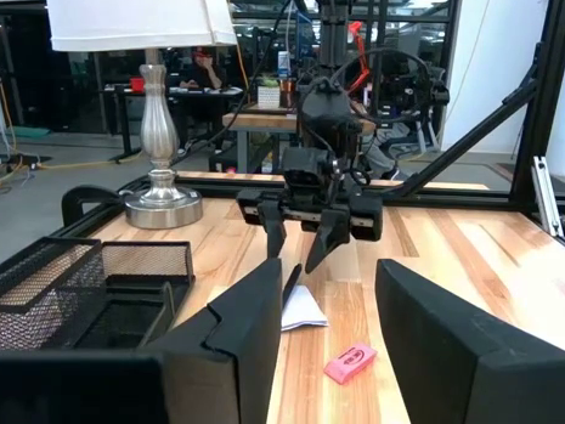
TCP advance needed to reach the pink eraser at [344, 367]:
17 centimetres
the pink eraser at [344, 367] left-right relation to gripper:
Right
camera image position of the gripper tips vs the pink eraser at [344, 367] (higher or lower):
Higher
